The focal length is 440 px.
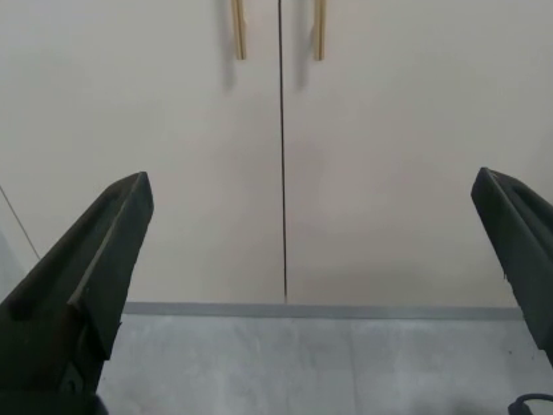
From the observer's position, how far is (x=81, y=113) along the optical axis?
21.30 inches

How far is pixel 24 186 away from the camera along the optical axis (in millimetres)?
620

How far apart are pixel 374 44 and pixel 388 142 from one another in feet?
0.431

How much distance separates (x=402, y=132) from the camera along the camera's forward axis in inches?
21.29

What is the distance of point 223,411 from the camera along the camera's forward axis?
0.744 meters

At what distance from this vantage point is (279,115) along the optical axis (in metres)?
0.531

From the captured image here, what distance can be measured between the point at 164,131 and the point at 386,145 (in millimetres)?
284

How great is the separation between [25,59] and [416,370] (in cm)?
77.0

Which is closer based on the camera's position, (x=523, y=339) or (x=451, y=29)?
(x=451, y=29)

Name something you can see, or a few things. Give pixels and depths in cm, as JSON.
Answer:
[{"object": "cabinet doors", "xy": [291, 119], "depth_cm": 53.5}]

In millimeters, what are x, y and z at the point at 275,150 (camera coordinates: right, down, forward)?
(1, -74, 567)

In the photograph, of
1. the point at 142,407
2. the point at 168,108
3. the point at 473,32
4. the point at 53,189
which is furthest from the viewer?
the point at 142,407

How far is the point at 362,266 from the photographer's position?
0.706 meters

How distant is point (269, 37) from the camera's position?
0.471m

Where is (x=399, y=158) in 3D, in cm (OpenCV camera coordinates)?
(16.4, -6.4, 56.6)

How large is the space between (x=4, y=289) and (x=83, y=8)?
47.1 centimetres

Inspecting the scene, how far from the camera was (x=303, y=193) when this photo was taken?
0.610 metres

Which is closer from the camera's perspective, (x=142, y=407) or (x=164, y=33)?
(x=164, y=33)
